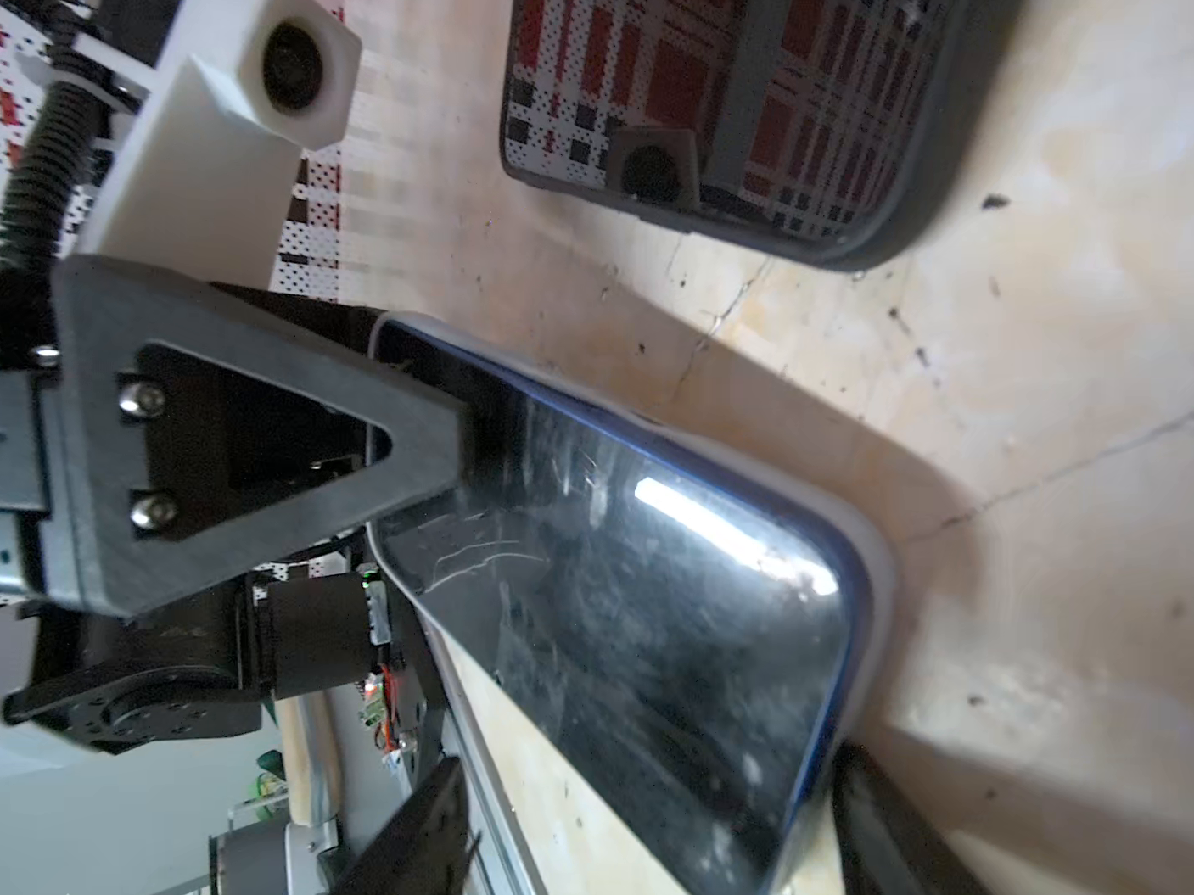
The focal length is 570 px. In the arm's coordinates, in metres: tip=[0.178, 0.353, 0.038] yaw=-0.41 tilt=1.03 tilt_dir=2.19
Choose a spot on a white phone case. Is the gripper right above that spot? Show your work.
White phone case: pixel (878, 578)
Where the gripper would land: (682, 775)
Offset right in the image ≈ 0.030 m
Offset up in the image ≈ 0.035 m
Image right, in the arm's axes = (cos(yaw), sin(yaw)) = (cos(-0.41), sin(-0.41)) = (0.917, -0.399)
Image up, in the arm's axes = (-sin(yaw), cos(yaw)) = (0.399, 0.917)
Move = offset right × image right + offset up × image up = 0.030 × (0.917, -0.399) + 0.035 × (0.399, 0.917) = (0.041, 0.020) m
Target = tip + move = (0.178, 0.353) + (0.041, 0.020) = (0.219, 0.373) m
Distance to move = √(0.041² + 0.020²) = 0.046 m
Lined up (within 0.02 m)? 0.046 ≥ 0.02, so no
